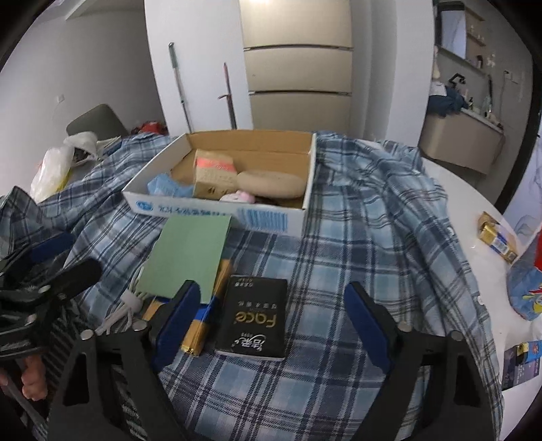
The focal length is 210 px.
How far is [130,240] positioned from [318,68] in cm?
102.2

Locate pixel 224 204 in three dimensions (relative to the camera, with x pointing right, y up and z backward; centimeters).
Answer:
(-4.4, 2.1, -19.8)

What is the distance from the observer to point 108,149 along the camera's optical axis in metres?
0.428

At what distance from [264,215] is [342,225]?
8.9 cm

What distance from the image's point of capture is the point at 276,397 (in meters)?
0.111

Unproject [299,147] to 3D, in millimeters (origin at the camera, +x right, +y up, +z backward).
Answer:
(48, 130, -321)

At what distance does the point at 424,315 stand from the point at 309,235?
0.461 ft

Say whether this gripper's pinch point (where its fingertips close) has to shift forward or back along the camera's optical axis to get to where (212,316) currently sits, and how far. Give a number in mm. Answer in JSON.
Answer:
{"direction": "forward", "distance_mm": 20}

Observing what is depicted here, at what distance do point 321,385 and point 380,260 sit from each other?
0.128 metres

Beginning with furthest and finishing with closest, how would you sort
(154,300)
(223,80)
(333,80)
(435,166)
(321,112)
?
(223,80), (321,112), (333,80), (435,166), (154,300)

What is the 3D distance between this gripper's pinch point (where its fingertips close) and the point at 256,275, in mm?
58

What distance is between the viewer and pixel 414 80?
710 mm

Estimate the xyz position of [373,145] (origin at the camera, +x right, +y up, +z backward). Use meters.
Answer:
(0.215, 0.168, -0.372)

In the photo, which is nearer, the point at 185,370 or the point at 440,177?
the point at 185,370

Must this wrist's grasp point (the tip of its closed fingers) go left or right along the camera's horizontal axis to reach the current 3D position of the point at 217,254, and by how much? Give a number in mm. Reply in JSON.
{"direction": "left", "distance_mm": 46}

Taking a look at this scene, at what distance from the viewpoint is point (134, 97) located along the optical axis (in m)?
2.175

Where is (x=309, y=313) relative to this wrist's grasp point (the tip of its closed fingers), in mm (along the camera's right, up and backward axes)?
(31, -34, -27)

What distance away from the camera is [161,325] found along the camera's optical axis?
0.071 meters

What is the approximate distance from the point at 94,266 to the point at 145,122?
3.543 m

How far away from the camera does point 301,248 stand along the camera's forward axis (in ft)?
0.670

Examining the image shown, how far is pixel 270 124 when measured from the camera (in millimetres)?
1026

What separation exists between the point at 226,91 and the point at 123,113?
2.041 m

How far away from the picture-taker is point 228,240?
215mm

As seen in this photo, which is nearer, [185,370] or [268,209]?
[185,370]

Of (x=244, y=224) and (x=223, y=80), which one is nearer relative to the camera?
(x=244, y=224)

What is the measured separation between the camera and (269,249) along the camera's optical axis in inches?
8.06

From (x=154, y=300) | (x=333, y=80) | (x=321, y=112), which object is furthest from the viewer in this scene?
(x=321, y=112)
